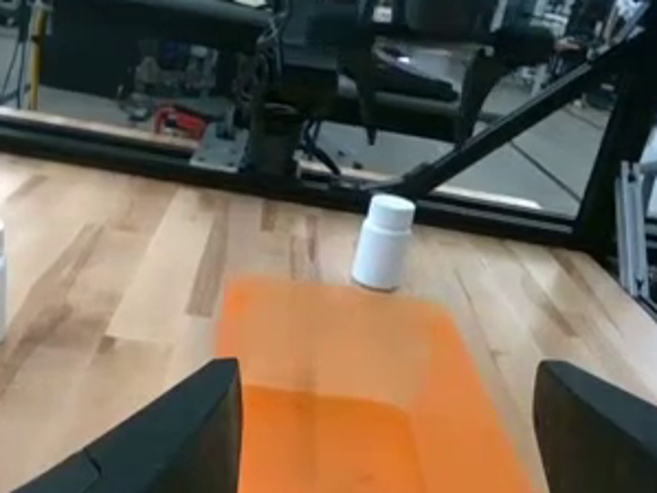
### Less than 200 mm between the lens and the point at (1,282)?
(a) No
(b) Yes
(a) No

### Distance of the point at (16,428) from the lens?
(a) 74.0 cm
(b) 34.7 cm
(b) 34.7 cm

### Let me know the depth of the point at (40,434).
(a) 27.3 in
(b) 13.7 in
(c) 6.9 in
(b) 13.7 in

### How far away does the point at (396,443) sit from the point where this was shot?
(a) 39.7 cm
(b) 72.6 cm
(a) 39.7 cm

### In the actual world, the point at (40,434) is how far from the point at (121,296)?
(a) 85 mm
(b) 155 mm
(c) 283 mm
(b) 155 mm

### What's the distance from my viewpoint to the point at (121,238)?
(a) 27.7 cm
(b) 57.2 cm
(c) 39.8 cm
(b) 57.2 cm

